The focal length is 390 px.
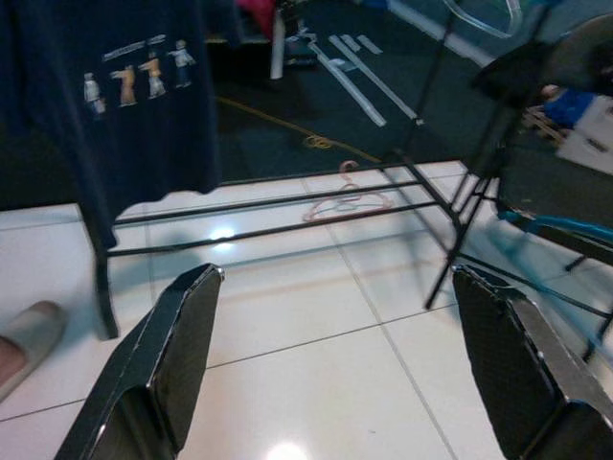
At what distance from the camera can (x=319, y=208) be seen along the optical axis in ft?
4.078

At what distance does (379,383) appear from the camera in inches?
34.09

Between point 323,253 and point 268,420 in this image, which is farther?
point 323,253

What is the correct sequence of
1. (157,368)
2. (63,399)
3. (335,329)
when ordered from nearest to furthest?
(157,368), (63,399), (335,329)

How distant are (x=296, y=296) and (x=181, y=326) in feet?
3.025

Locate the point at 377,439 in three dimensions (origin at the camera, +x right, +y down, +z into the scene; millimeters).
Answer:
(134, 424, 784)

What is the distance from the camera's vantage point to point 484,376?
0.090m

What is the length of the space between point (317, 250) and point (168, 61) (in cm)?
64.3

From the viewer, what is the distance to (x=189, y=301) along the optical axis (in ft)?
0.282

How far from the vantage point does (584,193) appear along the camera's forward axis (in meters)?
0.905

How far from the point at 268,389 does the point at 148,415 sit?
2.655 feet

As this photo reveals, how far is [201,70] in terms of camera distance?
66.3 centimetres

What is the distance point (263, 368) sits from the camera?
847 mm

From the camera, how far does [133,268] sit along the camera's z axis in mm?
968

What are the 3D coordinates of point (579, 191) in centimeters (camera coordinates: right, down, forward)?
(62.4, -8.6, 90.7)

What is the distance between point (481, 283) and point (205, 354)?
72 millimetres

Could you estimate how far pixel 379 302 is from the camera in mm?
1021

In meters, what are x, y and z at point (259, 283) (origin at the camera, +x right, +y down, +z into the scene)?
(-0.132, 0.140, 1.000)

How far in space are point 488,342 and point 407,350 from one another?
90.8 cm

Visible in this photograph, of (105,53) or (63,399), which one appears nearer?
(105,53)

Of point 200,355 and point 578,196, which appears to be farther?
point 578,196

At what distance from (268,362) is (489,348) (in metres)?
0.825

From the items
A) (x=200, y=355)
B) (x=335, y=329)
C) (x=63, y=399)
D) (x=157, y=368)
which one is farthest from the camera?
(x=335, y=329)
